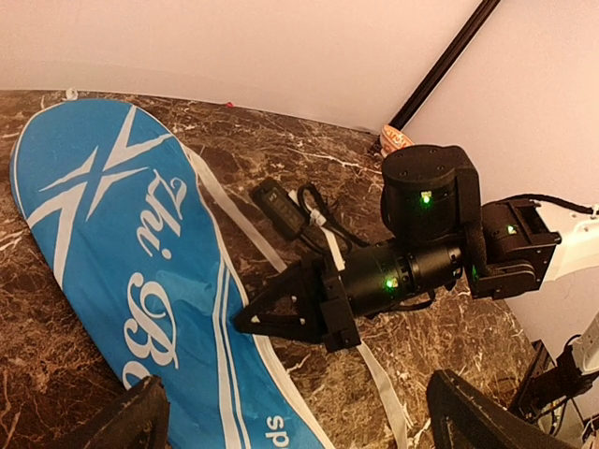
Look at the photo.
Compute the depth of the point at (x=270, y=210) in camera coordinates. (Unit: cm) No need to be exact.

Roughly 26 cm from the viewpoint.

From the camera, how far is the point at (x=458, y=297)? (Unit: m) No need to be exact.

Around 0.52 m.

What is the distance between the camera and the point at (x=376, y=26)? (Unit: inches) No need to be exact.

Estimated at 24 in.

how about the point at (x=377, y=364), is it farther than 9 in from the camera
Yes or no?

yes

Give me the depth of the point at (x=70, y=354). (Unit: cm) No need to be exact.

I'd estimate 20 cm.

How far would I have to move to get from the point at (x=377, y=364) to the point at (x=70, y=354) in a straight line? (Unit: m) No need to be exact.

About 0.32 m.

